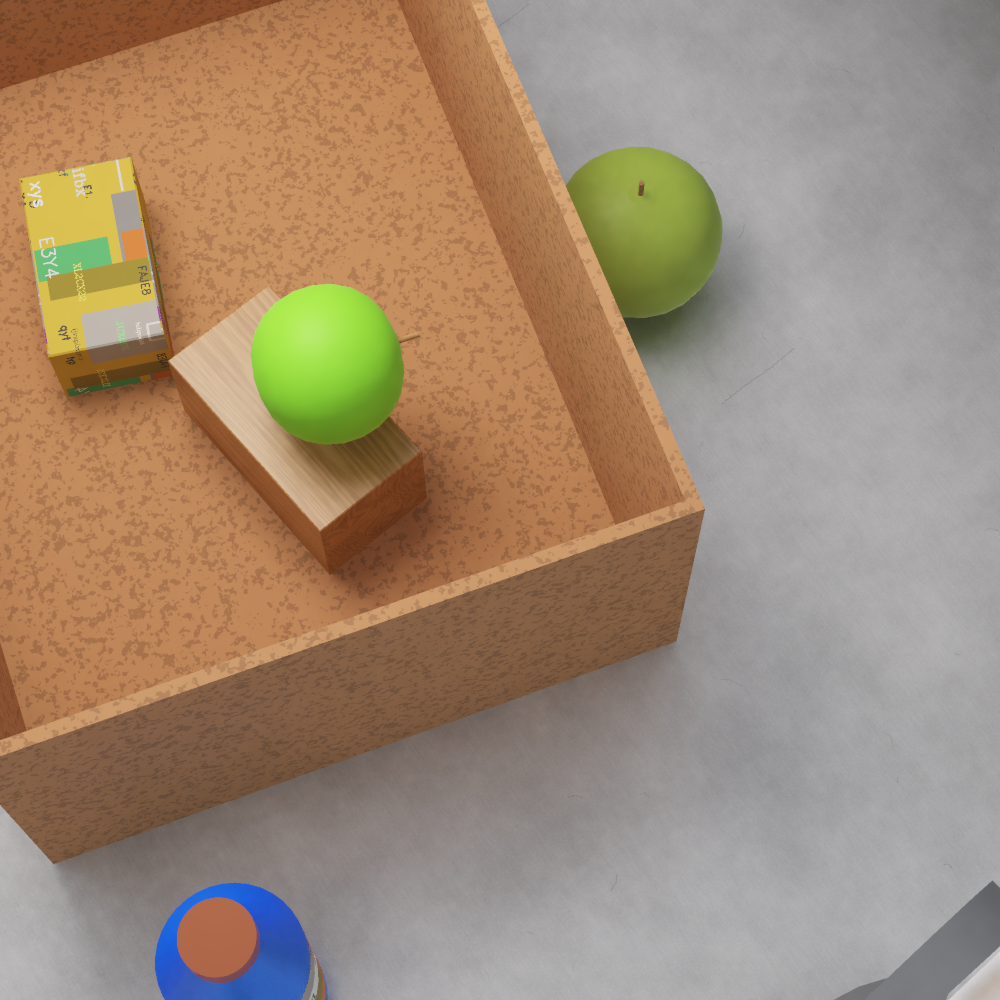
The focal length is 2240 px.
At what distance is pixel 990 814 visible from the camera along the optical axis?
1008 millimetres

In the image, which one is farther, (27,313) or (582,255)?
(27,313)

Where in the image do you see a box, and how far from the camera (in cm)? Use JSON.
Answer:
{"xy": [97, 277], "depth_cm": 105.4}

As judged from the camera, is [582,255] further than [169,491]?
No

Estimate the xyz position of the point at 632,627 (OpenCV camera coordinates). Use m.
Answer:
(0.059, 0.056, 0.993)

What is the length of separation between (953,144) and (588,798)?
387 mm

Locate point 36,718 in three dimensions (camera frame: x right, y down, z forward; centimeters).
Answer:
(-21.2, 10.0, 102.5)

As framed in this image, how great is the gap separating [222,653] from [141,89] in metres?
0.31

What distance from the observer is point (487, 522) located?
1058mm

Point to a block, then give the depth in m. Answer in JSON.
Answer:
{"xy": [286, 466], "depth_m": 1.006}

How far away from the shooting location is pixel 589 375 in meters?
0.99

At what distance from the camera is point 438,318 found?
109.7cm

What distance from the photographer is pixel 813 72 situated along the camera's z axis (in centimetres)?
115.0

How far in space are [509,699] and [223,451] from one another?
181 mm

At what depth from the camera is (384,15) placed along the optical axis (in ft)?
3.81

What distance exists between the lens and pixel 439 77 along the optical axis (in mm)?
1117

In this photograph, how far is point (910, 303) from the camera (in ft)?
3.61

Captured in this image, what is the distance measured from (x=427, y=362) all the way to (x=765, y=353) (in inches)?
6.48

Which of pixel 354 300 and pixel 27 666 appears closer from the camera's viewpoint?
pixel 354 300
